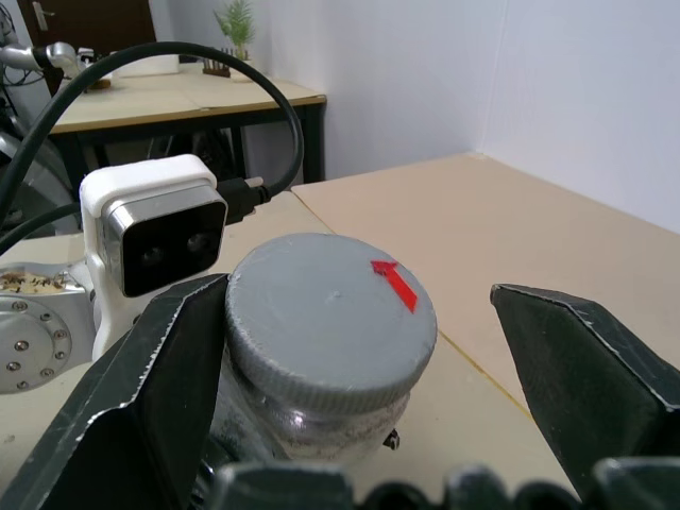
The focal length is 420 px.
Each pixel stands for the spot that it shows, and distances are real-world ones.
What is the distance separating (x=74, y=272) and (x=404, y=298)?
0.584ft

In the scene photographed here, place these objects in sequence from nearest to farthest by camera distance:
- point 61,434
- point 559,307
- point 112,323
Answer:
point 61,434 → point 559,307 → point 112,323

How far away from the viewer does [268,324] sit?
0.09m

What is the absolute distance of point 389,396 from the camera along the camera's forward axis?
8.1 cm

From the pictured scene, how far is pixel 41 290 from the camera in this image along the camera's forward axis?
0.629 ft

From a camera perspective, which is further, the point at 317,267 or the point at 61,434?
the point at 317,267

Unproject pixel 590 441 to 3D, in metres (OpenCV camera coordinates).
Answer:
(0.042, 0.031, 0.069)

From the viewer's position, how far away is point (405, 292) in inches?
3.90

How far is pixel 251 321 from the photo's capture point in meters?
0.08

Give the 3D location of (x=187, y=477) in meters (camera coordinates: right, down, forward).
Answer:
(-0.025, 0.037, 0.068)

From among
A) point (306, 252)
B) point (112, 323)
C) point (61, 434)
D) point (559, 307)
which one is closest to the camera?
point (61, 434)

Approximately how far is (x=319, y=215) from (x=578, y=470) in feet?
1.81

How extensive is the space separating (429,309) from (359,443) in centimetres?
3.3

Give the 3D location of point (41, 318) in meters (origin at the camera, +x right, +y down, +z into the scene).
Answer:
(-0.135, 0.029, 0.190)

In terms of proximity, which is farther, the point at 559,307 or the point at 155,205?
the point at 155,205

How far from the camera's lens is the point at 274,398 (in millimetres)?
81

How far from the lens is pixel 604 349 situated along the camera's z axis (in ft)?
0.21

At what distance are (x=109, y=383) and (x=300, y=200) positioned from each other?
60.1 centimetres

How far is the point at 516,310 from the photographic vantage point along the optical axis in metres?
0.09

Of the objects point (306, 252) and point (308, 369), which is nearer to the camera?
point (308, 369)

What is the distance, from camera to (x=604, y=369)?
65 mm

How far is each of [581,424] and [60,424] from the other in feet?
0.27
